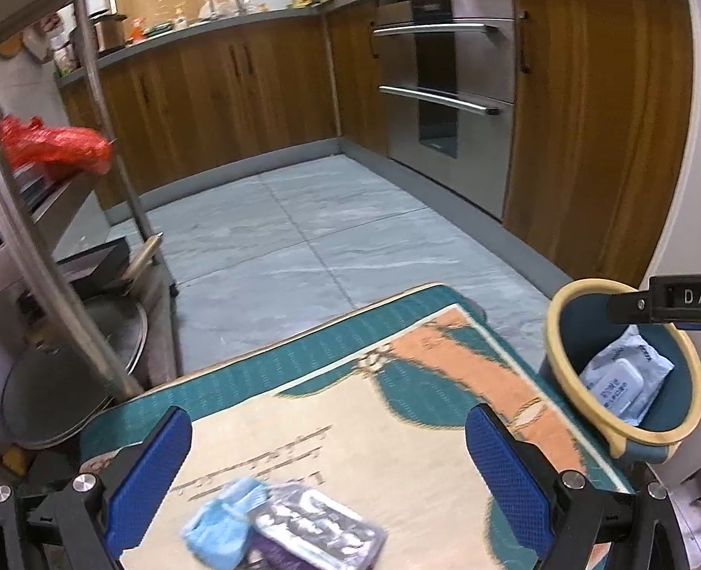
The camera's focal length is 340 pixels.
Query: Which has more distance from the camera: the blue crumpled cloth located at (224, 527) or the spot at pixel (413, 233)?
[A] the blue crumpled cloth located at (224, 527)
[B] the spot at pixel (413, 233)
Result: [B]
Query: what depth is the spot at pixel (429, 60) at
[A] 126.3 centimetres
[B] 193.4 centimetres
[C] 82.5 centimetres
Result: [C]
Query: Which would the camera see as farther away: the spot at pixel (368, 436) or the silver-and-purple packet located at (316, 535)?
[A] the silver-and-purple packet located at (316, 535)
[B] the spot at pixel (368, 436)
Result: [B]
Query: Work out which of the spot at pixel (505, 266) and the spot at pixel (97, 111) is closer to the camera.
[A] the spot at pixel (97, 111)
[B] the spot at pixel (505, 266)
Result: [A]
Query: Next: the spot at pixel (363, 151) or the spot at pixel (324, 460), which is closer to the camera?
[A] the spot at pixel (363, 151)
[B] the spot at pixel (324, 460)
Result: [B]
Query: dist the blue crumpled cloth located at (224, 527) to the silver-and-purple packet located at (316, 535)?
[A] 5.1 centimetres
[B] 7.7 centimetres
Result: [B]
